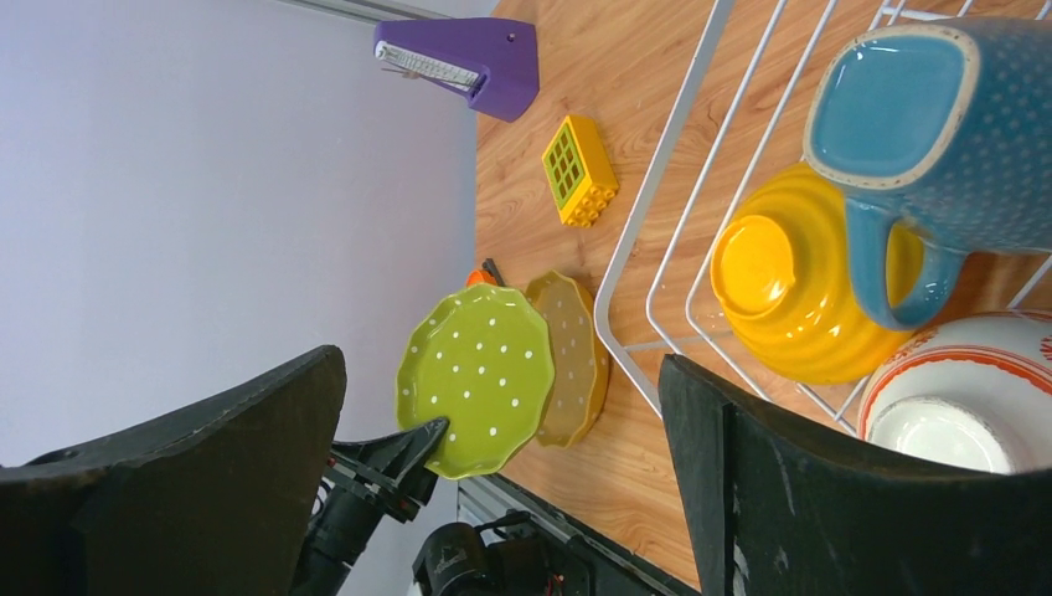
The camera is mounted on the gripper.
Prompt: Is the cup supposed to come closer to the camera or go farther from the camera to get to the green plate @ (x=476, y=373)?
Response: farther

Prompt: To place the green plate @ (x=476, y=373) at the cup, would a person move it down or up in the picture?
Response: up

Prompt: is the cup left or right of the small yellow grid block @ (x=582, y=180) in this picture?
Response: right

